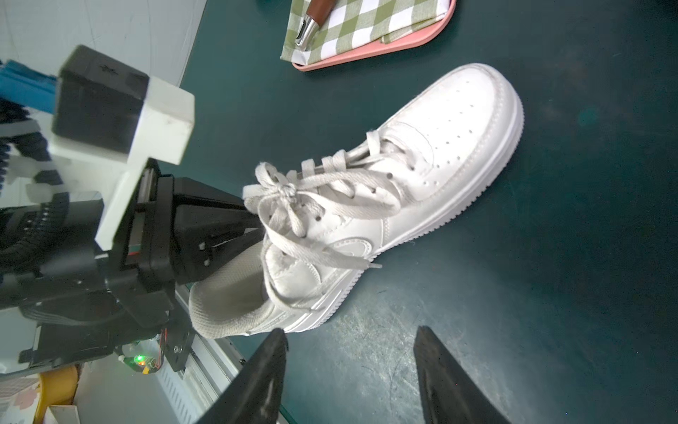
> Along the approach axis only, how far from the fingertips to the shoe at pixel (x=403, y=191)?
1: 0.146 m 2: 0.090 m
2: 0.090 m
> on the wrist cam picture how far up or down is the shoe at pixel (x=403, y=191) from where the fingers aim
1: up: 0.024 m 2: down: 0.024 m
1: up: 0.024 m
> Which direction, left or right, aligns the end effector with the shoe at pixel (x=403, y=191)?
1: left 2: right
2: right
